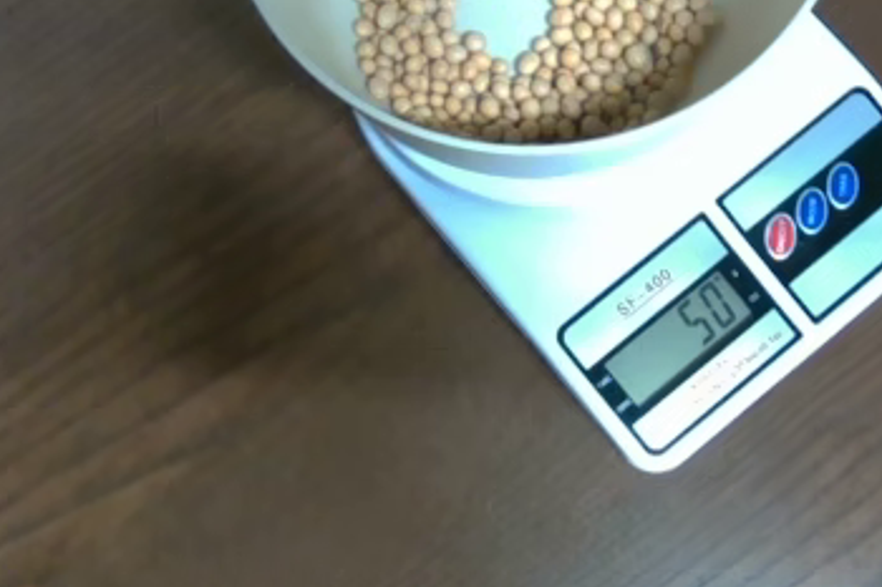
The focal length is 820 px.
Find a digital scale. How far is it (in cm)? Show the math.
Position in the image: (679, 265)
Opposite edges: (502, 305), (830, 32)
Size in the image = √((830 − 502)² + (305 − 32)²) = 427 px
True size ≈ 15.4 cm
Distance = focal length × true size ÷ size in the image = 820 × 15.4 ÷ 427 = 29.6 cm
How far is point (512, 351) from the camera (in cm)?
30.5
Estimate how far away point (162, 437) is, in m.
0.30
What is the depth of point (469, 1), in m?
0.28
